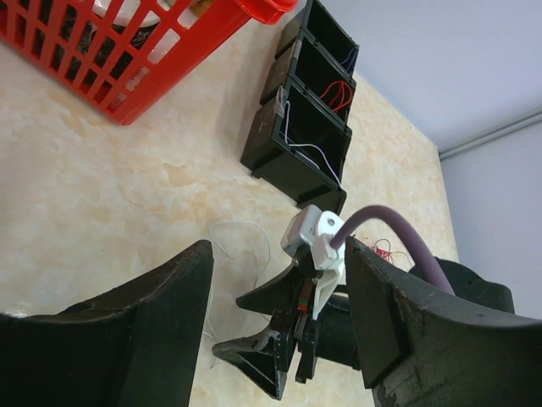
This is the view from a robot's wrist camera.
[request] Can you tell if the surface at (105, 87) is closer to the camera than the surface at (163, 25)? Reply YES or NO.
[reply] NO.
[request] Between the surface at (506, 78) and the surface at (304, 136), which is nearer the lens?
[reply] surface at (304, 136)
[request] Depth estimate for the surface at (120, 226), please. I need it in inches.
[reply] 12.5
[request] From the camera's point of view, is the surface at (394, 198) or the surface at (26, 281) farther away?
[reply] surface at (394, 198)
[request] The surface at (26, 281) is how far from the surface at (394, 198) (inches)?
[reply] 25.6
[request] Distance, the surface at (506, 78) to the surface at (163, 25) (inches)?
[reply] 34.9
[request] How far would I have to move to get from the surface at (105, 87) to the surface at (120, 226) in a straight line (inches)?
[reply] 5.2
